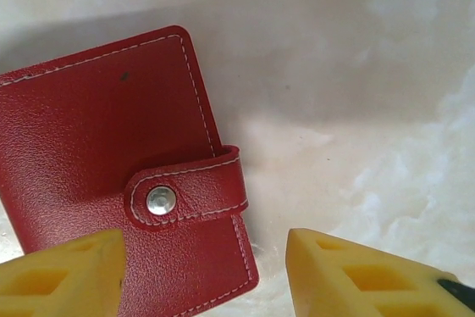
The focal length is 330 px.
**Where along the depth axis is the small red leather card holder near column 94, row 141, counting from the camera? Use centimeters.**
Somewhere near 10.5 cm.

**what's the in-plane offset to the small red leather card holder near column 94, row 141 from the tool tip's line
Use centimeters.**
Adjust 3.5 cm to the left and 2.0 cm up.

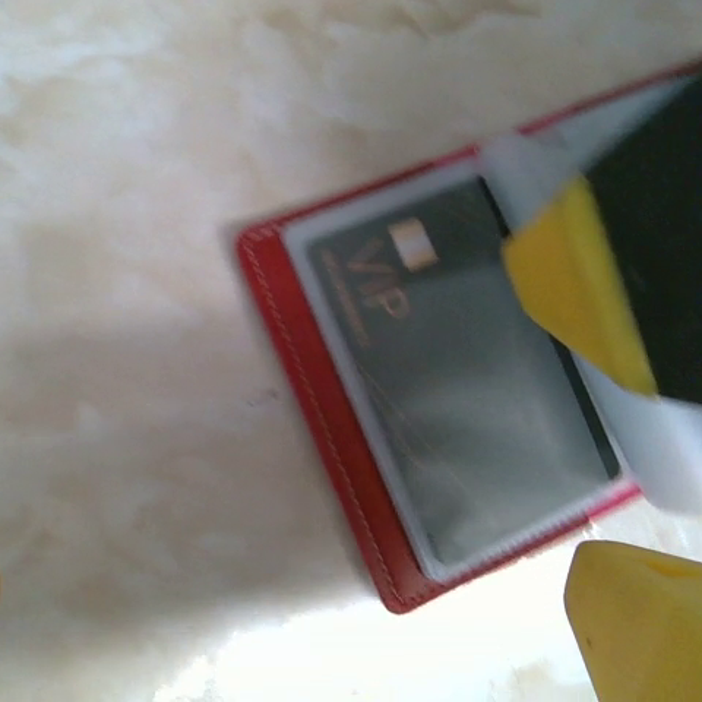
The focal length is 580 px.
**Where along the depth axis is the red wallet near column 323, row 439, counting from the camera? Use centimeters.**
Somewhere near 14.7 cm.

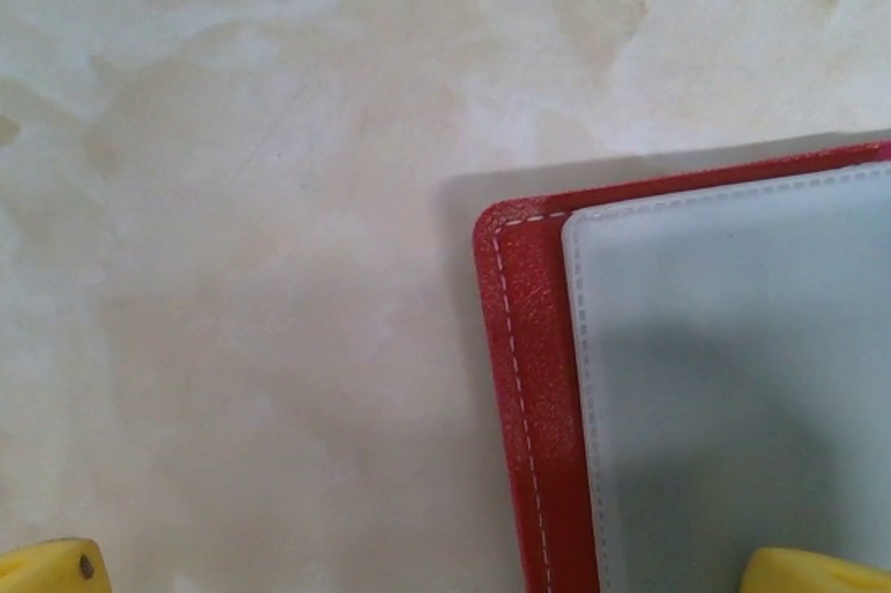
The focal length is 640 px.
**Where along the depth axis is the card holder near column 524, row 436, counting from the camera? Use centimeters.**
Somewhere near 10.0 cm.

